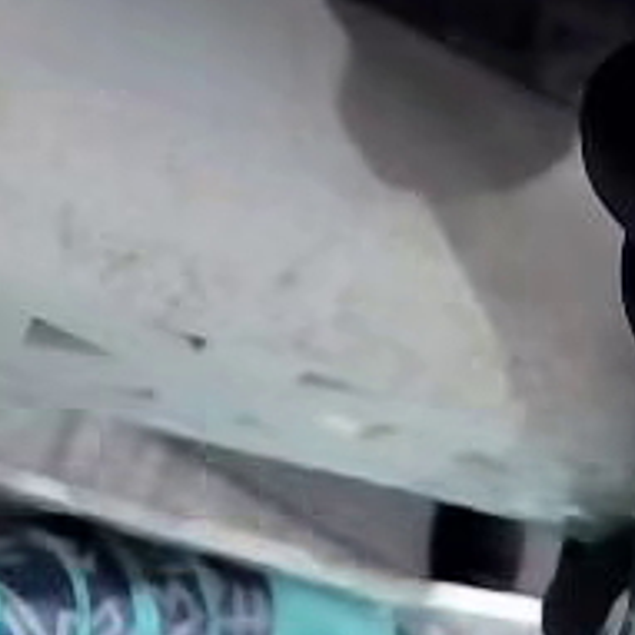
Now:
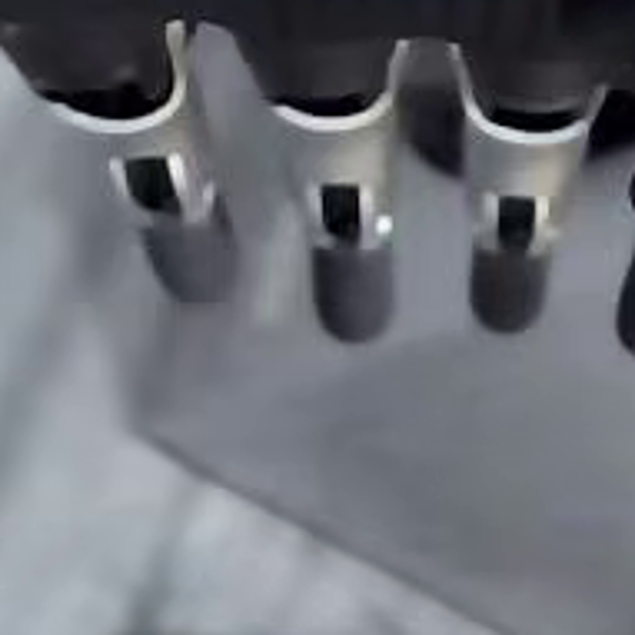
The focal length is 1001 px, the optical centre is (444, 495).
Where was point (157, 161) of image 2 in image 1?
moved
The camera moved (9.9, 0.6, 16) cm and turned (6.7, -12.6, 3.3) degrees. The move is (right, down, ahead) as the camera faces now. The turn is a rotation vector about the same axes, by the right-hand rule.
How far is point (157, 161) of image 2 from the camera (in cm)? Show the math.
In image 1: it moved, so can't triangulate
Depth by eye ≈ 14.8 cm
